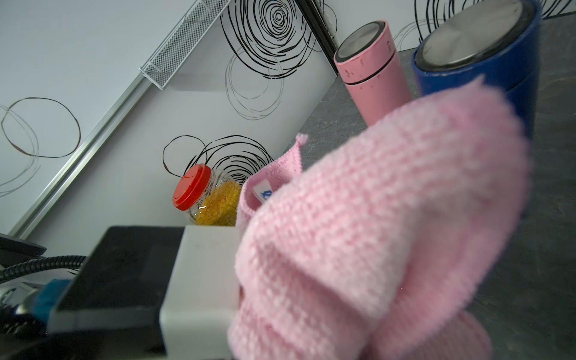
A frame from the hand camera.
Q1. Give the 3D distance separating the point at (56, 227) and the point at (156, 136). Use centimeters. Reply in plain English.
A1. Roughly 30.5 centimeters.

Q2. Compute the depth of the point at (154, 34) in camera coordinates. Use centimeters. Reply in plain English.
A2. Close to 47.7 centimeters.

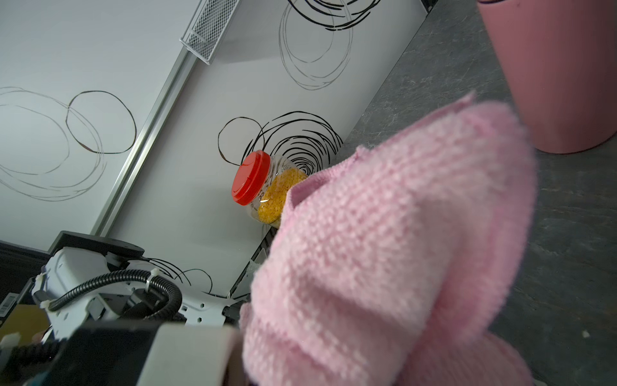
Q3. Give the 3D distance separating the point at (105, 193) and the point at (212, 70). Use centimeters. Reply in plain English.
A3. Roughly 35.9 centimeters.

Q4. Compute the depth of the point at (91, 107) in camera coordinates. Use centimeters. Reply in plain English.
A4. Close to 43.4 centimeters.

